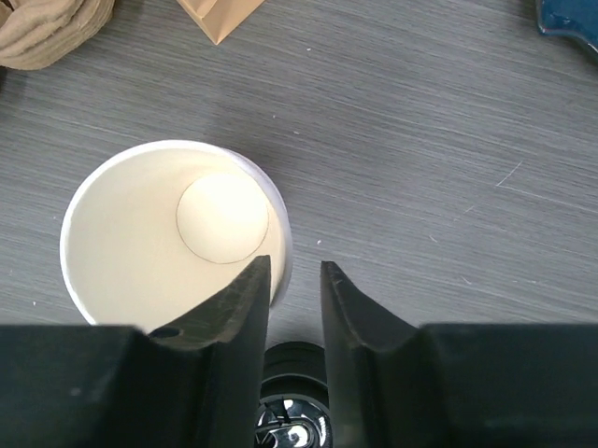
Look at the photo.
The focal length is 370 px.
<question>What is the depth value of the paper cups at <159, 243> (inches)? Digits only.</question>
<answer>7.6</answer>
<question>what depth is the spot at <456, 83> at
Give it in inches. Digits only.</question>
<answer>11.4</answer>
<question>Please report the distance between the lens and the spot at <415, 130>. Give it in inches. Digits only.</question>
<answer>11.6</answer>
<question>What's the camera depth reading for the spot at <139, 96> (inches)? Digits only.</question>
<answer>11.3</answer>
<question>I'd like the distance from the camera to the spot at <344, 242>. Give it in inches. Digits only.</question>
<answer>12.1</answer>
